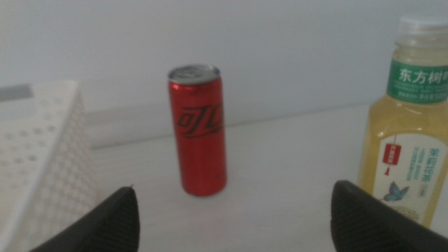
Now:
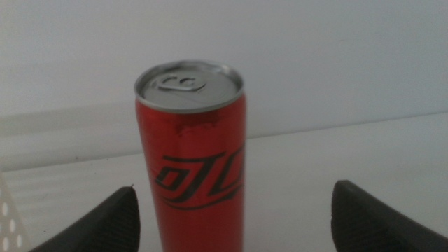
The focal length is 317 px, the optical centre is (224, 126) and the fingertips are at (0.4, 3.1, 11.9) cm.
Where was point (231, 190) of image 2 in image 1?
[216, 127]
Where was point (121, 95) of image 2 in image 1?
[155, 98]
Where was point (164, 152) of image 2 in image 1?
[182, 106]
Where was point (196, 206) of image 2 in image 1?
[198, 135]
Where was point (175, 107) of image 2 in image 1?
[188, 82]
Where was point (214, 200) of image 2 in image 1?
[207, 131]
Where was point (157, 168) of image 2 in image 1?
[178, 117]
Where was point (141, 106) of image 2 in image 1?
[170, 83]
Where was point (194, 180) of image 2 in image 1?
[197, 120]
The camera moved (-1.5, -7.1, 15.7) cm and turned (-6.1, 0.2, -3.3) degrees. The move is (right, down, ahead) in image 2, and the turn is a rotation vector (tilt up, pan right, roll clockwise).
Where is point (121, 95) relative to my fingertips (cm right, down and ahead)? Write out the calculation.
Same point in image 1: (155, 98)
Lens distortion: small
With the camera's turn undone = (155, 98) rotated by (6.1, -0.2, 3.3) degrees = (155, 59)
Disparity in y = 59 - 95 = -36 px
Pixels from centre = 59 - 126 = -67 px
Depth = (focal length · move down - pixels from centre · move ahead) / disparity = (317 · (-7.1) - (-67) · 15.7) / (-36) = (-2250.7 - (-1051.9)) / (-36) = -1198.8 / (-36) = 33.3 cm
Right of the camera = (x - centre x) · depth / focal length = (121 - 224) · 33.3 / 317 = -10.8 cm
Down from the camera = (y - centre y) · depth / focal length = (95 - 126) · 33.3 / 317 = -3.3 cm
From the fingertips = (right, down, depth) - fingertips = (-10.8, -3.3, 33.3) - (0.4, 3.1, 11.9) = (-11.2, -6.4, 21.4) cm
Would closing now pinch that exact spot? no
